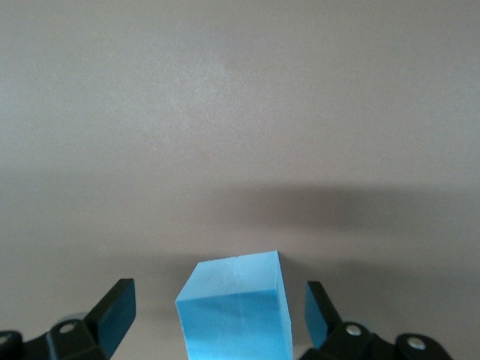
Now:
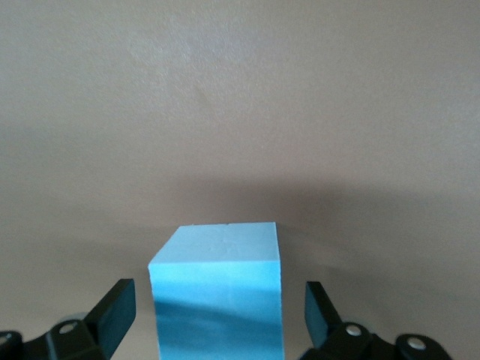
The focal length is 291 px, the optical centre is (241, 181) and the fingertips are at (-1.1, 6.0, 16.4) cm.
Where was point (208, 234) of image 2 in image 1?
[221, 268]
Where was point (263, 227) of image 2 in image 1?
[266, 257]
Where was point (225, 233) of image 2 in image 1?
[235, 266]
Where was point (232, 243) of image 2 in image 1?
[240, 275]
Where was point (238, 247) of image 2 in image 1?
[244, 278]
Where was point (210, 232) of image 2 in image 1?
[223, 266]
